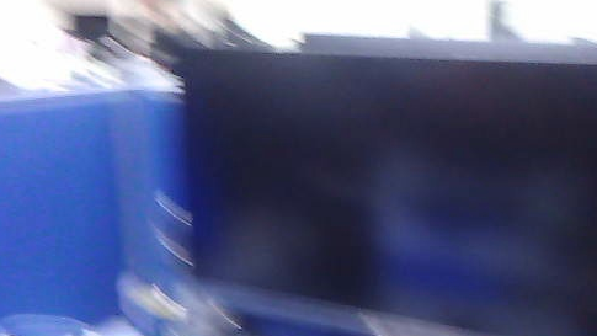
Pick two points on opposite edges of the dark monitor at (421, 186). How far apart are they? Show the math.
Actual size ≈ 32.0 cm
Edge pixels: (403, 317), (439, 60)
Size in the image = √((439 − 403)² + (317 − 60)²) = 260 px
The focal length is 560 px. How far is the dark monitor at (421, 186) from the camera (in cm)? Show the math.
Depth = focal length × actual size / size in the image = 560 × 32.0 / 260 = 68.9 cm
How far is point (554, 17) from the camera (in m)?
2.196
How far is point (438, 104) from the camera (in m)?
0.611
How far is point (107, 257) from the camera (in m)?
0.934
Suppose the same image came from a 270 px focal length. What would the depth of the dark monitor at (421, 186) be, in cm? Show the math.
Depth = focal length × actual size / size in the image = 270 × 32.0 / 260 = 33.2 cm
